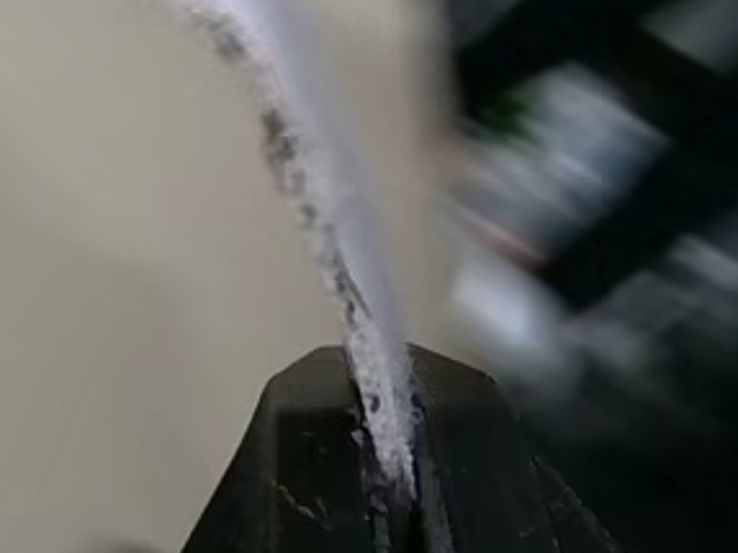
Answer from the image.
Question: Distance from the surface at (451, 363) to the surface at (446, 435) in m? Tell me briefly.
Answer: Looks like 0.012 meters.

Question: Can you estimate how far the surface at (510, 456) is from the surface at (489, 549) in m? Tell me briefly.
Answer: Somewhere around 0.009 meters.

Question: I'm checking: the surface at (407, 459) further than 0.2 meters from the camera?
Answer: nope

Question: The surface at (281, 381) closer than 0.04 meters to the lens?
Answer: nope

